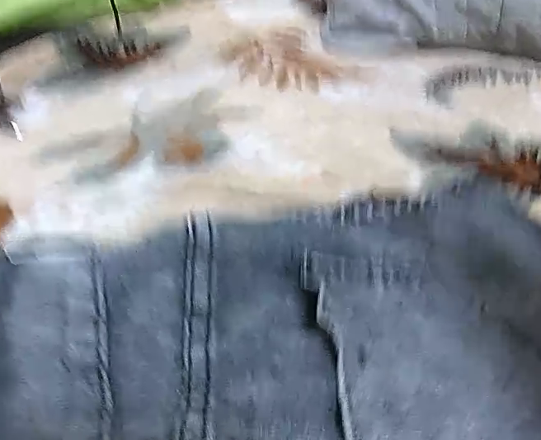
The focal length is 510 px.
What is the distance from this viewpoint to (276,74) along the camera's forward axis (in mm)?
455

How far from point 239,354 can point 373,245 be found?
0.291ft

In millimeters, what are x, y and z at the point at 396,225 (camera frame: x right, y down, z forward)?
(68, 1, 268)

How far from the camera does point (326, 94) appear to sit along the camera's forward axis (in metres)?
0.427

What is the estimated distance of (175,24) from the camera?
55.7 centimetres

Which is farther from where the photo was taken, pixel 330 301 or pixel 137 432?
pixel 330 301

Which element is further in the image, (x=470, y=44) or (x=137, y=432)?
(x=470, y=44)

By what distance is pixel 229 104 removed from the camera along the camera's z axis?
406 millimetres

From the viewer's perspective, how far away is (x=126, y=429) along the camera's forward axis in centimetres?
15.8

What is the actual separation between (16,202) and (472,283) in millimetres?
283

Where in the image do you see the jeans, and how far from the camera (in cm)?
(260, 399), 15.9 cm

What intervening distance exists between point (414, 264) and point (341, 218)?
0.043m

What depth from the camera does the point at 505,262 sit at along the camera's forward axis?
25.4 cm

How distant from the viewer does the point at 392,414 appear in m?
0.160

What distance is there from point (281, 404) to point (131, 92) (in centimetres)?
36.0

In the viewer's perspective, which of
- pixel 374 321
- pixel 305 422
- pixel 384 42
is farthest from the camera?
pixel 384 42

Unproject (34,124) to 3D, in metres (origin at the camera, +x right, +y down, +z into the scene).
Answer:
(-0.203, -0.094, 0.413)

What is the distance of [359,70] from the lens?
47.8 cm
